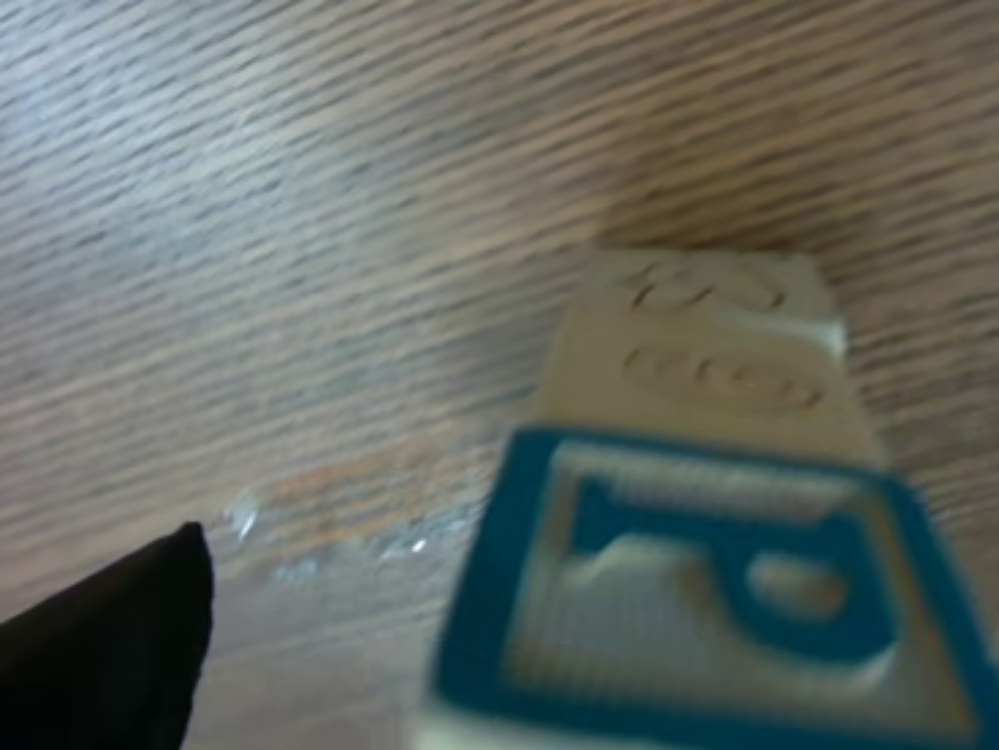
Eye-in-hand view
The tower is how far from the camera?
Its depth is about 2.4 inches.
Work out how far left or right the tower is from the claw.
Looks like 0.2 inches to the right.
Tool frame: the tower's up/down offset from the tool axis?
Offset is 1.2 inches up.
